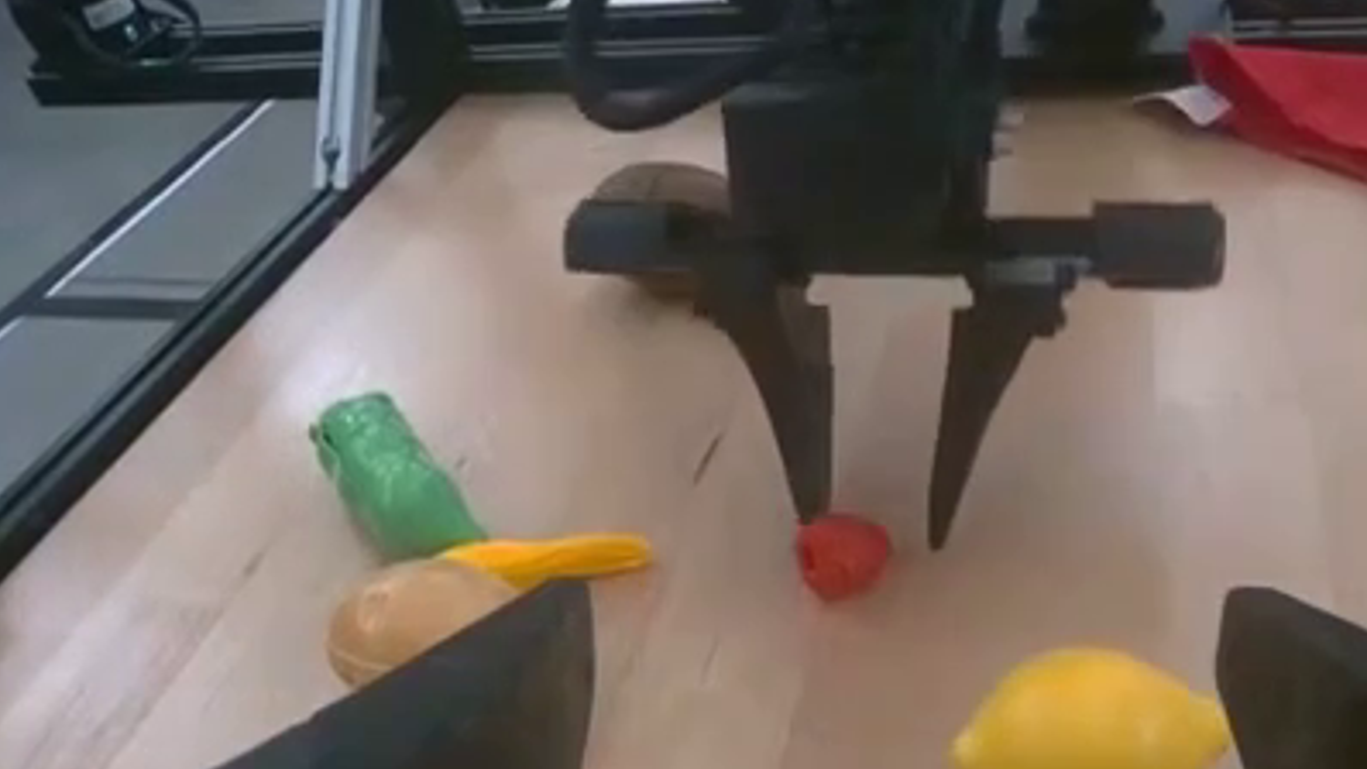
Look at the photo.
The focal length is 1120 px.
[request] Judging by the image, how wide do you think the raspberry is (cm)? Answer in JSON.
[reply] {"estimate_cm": 2.6}
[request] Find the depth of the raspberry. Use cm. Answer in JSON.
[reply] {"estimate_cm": 31.8}
